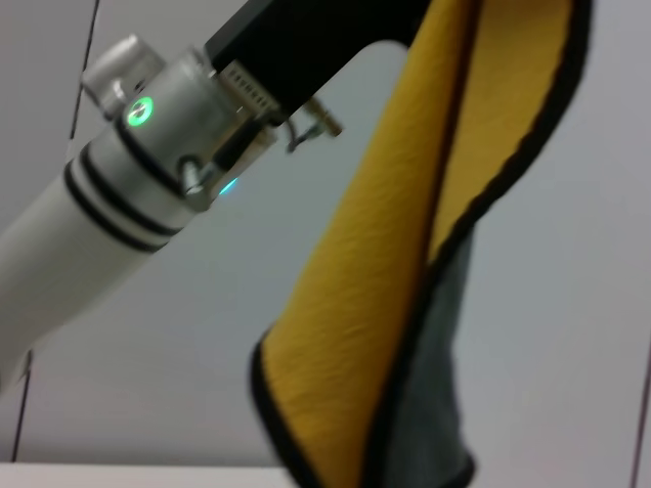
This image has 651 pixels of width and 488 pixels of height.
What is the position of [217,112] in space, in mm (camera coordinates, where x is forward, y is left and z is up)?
(216, 37, 46)

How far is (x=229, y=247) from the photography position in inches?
27.64

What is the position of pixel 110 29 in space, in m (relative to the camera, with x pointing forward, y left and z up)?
(0.633, 0.217, 0.216)

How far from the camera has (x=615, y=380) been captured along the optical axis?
1.740 ft

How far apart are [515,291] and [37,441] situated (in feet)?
1.66

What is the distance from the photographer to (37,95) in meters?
0.61

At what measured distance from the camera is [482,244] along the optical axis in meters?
0.66

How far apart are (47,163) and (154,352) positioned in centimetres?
22.5

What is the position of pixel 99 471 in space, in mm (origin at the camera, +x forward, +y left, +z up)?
(642, 231, -233)

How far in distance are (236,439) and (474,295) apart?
1.061ft

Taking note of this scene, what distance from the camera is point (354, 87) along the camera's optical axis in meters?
0.75

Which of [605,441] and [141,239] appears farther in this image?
[605,441]

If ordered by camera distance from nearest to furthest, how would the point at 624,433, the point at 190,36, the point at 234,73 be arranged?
the point at 234,73, the point at 624,433, the point at 190,36

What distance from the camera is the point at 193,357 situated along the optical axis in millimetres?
700

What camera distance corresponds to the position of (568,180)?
584 mm

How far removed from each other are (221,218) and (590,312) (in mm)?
389

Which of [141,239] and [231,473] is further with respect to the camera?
[231,473]

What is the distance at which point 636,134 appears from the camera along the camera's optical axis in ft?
1.76

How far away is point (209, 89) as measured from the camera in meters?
0.21

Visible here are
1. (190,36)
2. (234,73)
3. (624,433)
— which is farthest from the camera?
(190,36)

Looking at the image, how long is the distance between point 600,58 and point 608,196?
5.00 inches

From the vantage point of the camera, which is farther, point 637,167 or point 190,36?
point 190,36

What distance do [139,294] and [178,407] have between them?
0.14 metres
